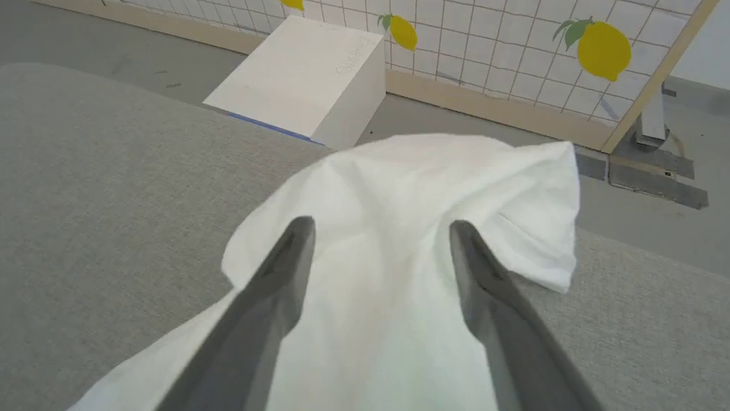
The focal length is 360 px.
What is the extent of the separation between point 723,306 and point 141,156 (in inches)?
15.26

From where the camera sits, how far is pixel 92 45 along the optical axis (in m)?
0.997

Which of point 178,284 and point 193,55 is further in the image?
point 193,55

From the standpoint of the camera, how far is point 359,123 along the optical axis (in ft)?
2.412

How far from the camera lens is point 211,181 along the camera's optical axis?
0.251 metres

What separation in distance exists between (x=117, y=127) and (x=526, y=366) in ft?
1.104

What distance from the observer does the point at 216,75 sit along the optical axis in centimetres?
88.0

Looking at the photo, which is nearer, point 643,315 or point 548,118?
point 643,315

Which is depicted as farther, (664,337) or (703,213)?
(703,213)

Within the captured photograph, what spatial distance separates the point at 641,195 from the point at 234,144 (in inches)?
28.51

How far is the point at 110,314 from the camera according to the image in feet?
0.644

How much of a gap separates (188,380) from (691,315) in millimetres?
246

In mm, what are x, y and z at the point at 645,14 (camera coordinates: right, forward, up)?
(395, 481, 269)

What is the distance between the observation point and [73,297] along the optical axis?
0.666 ft

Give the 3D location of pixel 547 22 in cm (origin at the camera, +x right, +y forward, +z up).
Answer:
(28.8, 54.9, 28.8)

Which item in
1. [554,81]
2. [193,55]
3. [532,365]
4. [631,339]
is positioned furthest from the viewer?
[193,55]

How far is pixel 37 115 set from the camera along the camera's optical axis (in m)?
0.307

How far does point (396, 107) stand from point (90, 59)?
0.859m

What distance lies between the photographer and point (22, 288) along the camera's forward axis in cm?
20.7

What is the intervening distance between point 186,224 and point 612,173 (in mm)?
746

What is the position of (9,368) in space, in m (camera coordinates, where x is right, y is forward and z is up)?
(-0.185, 0.182, -0.085)

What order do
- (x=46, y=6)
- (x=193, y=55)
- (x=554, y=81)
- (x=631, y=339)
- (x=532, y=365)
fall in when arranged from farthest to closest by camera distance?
1. (x=46, y=6)
2. (x=193, y=55)
3. (x=554, y=81)
4. (x=631, y=339)
5. (x=532, y=365)

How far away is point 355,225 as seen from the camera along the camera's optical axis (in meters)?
0.162
